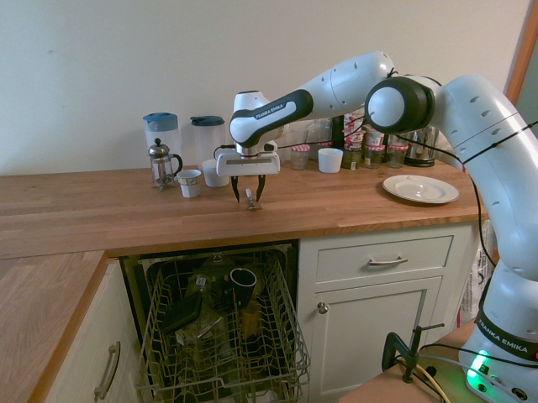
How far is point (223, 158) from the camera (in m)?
1.022
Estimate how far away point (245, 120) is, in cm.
84.0
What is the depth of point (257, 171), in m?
1.061
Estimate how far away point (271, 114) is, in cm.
79.6
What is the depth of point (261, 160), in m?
1.051
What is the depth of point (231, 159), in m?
1.032
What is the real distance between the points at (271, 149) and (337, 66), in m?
0.358
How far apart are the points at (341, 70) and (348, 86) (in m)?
0.040
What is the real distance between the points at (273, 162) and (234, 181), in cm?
13.7
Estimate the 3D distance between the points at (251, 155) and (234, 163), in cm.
6.1
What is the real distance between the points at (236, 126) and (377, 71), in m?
0.359
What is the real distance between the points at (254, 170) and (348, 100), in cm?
42.2
